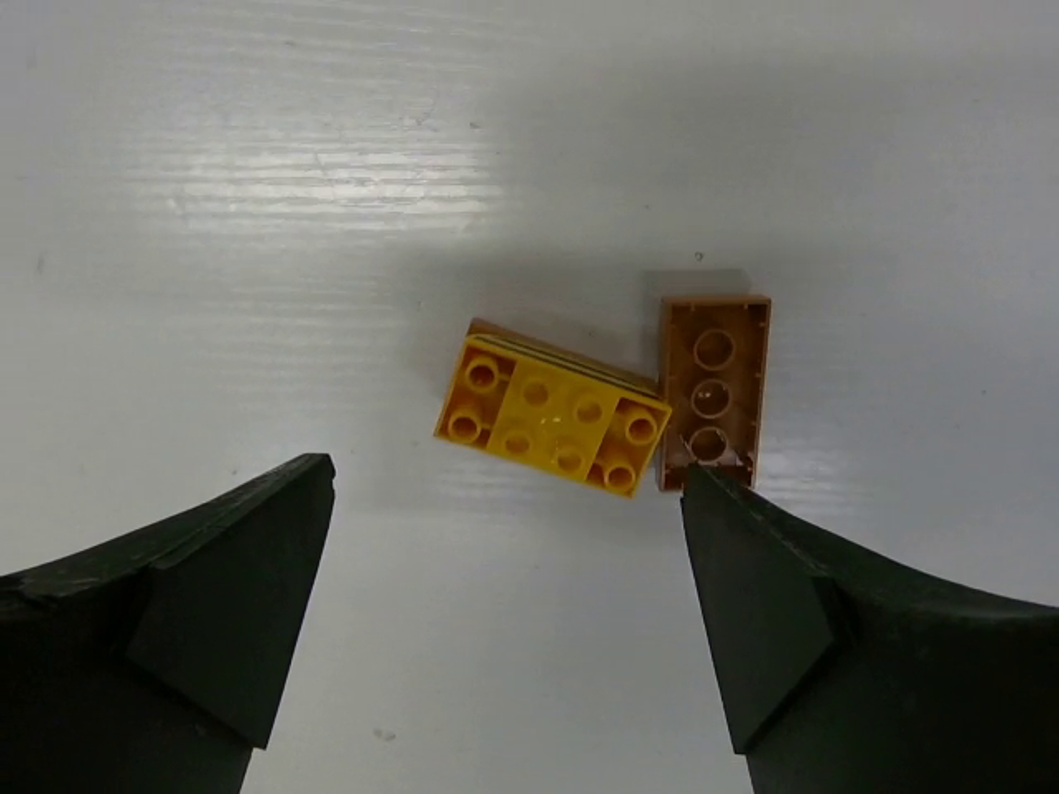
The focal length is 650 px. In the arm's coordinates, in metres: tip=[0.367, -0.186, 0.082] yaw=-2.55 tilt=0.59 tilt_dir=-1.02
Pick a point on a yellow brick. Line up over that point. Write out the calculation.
Yellow brick: at (531, 404)
Where the gripper would land: (505, 420)
Gap right in the picture ≈ 0.007 m
Gap up in the picture ≈ 0.005 m
Picture right, in the arm's axes = (cos(yaw), sin(yaw)) = (cos(-2.55), sin(-2.55)) = (-0.830, -0.558)
Picture up, in the arm's axes = (-sin(yaw), cos(yaw)) = (0.558, -0.830)
Move = gap right * picture right + gap up * picture up = 0.007 * (-0.830, -0.558) + 0.005 * (0.558, -0.830) = (-0.003, -0.008) m
New position = tip + move = (0.367, -0.186) + (-0.003, -0.008) = (0.364, -0.194) m
Length of the move = sqrt((-0.003)^2 + (-0.008)^2) = 0.009 m
Lined up to begin with (within 0.02 m)? 0.009 < 0.02, so yes
